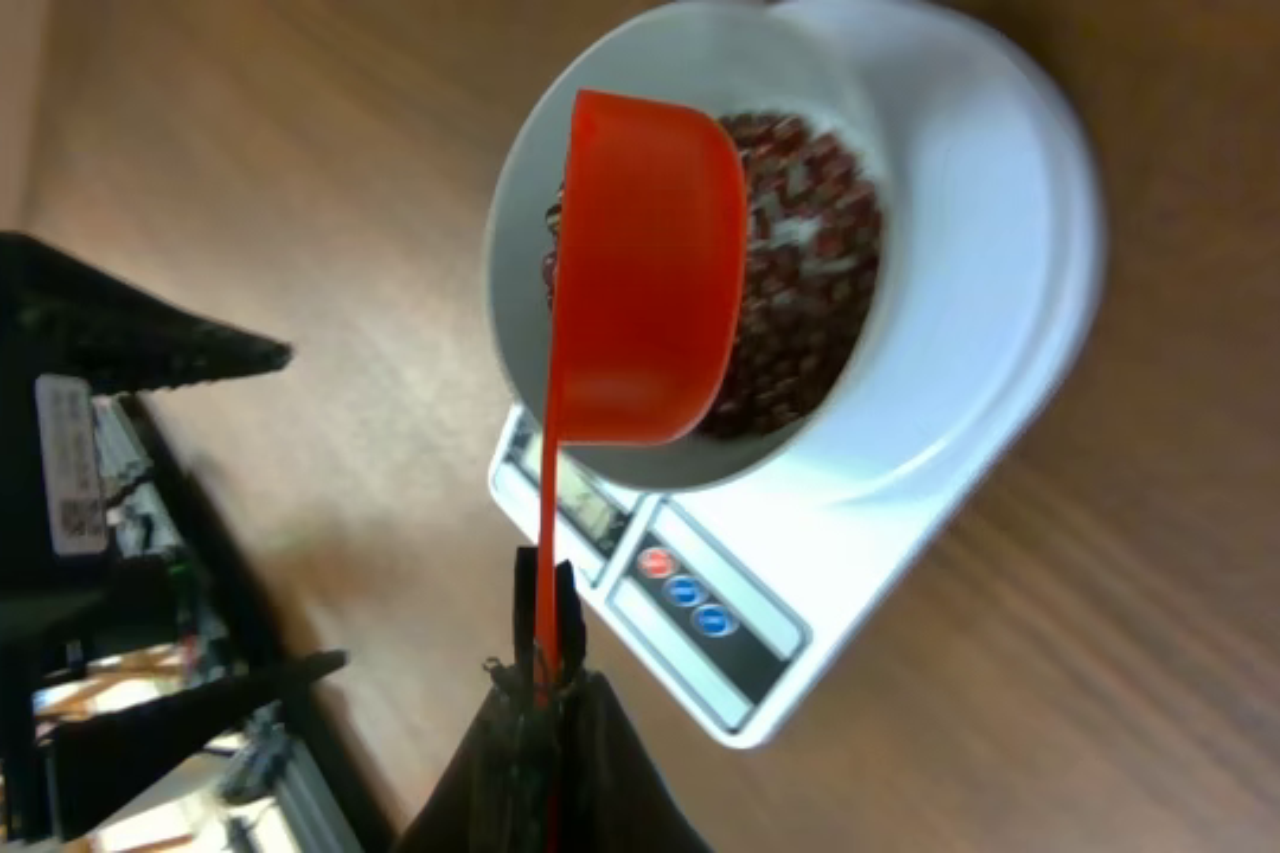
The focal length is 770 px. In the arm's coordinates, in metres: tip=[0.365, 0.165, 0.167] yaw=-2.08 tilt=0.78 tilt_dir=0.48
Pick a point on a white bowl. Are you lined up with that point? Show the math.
White bowl: at (709, 58)
Where the gripper would land if lowered straight down: (920, 539)
Gap right in the image ≈ -0.041 m
Gap up in the image ≈ 0.127 m
Image right, in the arm's axes = (cos(yaw), sin(yaw)) = (cos(-2.08), sin(-2.08)) = (-0.487, -0.873)
Image up, in the arm's axes = (-sin(yaw), cos(yaw)) = (0.873, -0.487)
Move = gap right * image right + gap up * image up = -0.041 * (-0.487, -0.873) + 0.127 * (0.873, -0.487) = (0.131, -0.026) m
Goal = tip + move = (0.365, 0.165) + (0.131, -0.026) = (0.496, 0.139) m
Length of the move = sqrt(0.131^2 + (-0.026)^2) = 0.134 m
Lined up (within 0.02 m)? 0.134 >= 0.02, so no
